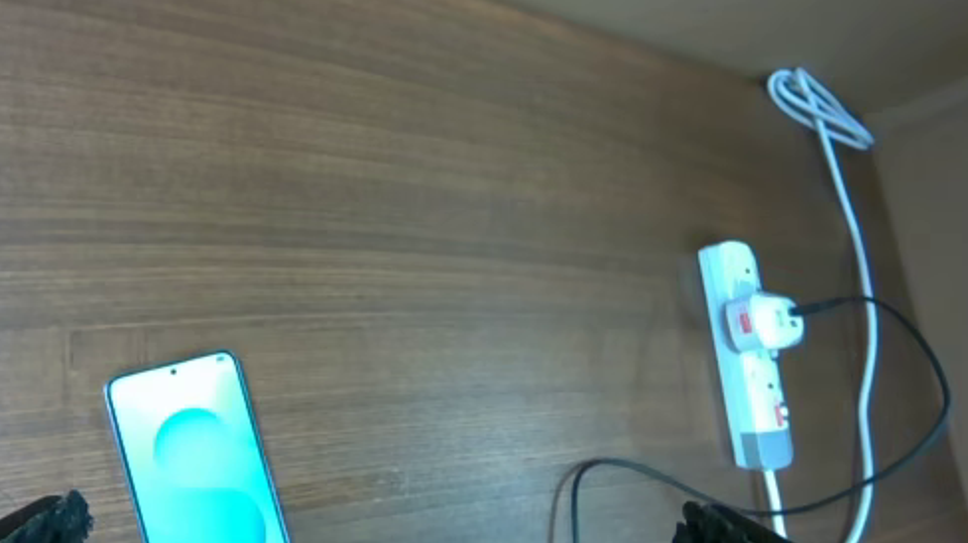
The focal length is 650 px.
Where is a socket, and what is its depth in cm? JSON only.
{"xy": [754, 401], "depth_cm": 55.5}
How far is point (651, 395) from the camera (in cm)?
52.6
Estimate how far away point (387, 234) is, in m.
0.435
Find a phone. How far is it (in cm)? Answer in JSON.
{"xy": [199, 476], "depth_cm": 33.4}
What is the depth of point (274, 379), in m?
0.374
